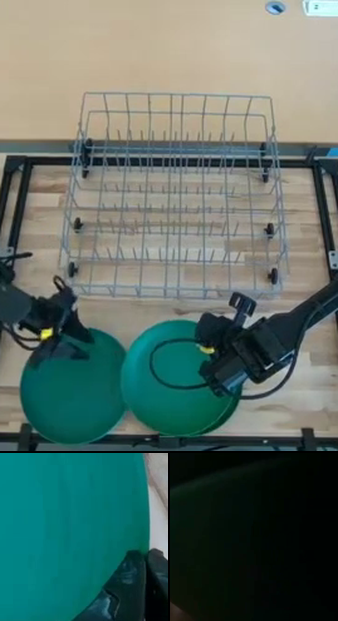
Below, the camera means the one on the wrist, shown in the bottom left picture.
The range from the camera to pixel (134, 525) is 0.12 meters.
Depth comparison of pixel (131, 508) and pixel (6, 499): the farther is pixel (6, 499).
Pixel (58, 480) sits 0.14 meters from the camera.
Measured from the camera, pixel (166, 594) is 0.07 meters away.
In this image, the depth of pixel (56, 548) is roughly 0.15 meters.
